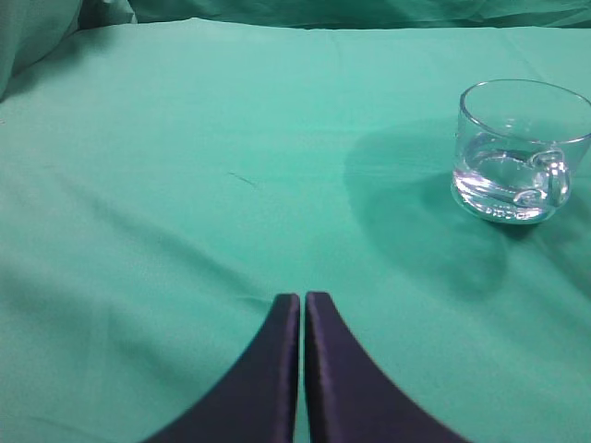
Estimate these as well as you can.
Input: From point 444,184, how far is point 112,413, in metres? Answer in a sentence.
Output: Measured point to point, point 444,184 and point 112,413 are 0.275 metres apart.
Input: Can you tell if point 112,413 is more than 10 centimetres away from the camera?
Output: yep
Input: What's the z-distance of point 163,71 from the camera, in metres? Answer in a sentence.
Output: In camera coordinates, point 163,71 has a depth of 0.520 metres.
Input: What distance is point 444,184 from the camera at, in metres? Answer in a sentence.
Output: Along the camera's viewing axis, point 444,184 is 0.360 metres out.
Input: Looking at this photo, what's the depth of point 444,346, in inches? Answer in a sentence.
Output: Point 444,346 has a depth from the camera of 9.7 inches.
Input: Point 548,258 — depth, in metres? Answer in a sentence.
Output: Point 548,258 has a depth from the camera of 0.291 metres.
